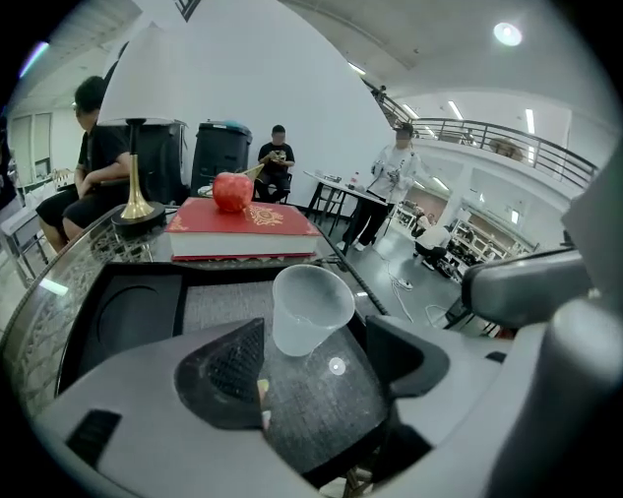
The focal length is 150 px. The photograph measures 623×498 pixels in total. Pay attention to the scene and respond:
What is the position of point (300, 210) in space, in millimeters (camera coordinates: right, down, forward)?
(-196, -704, 2629)

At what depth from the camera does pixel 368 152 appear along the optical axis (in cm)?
243.4

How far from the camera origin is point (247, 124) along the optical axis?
1617 mm

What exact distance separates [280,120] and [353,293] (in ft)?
8.138

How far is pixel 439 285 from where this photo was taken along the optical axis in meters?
1.893

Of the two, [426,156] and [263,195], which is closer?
[263,195]

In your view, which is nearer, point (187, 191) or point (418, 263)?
point (187, 191)

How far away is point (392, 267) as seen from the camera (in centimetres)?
193.1

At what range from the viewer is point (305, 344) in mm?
117

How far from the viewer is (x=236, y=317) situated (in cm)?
15.1

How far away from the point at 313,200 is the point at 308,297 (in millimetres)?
1577

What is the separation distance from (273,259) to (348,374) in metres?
0.227

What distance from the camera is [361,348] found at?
0.160 metres

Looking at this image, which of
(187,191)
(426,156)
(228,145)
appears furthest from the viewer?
(426,156)

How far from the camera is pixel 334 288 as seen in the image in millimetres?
139

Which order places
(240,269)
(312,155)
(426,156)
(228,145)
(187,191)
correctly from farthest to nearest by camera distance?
(426,156) > (312,155) > (187,191) > (228,145) > (240,269)

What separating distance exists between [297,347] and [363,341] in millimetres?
91

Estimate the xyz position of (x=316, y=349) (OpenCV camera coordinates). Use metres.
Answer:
(0.005, 0.113, 0.148)

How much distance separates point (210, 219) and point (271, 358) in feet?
0.755

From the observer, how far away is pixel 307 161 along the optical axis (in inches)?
86.83

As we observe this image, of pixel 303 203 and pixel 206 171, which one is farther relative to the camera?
pixel 303 203

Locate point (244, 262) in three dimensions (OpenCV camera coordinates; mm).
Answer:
(-121, 24, 256)

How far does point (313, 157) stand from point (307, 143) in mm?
254
